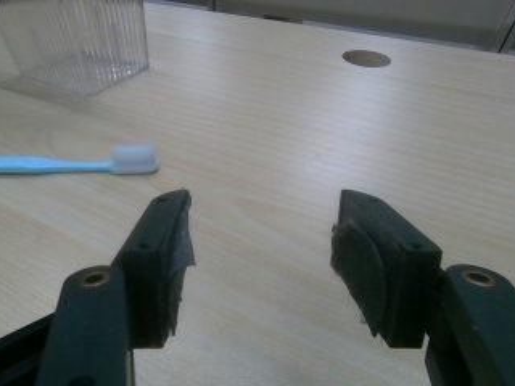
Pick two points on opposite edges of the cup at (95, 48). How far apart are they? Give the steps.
Physical size ≈ 11.8 cm
Opposite edges: (8, 48), (145, 48)
Size in the image = 145 - 8 = 137 px
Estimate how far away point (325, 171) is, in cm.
22.6
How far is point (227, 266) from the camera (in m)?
0.172
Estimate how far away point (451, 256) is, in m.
0.176
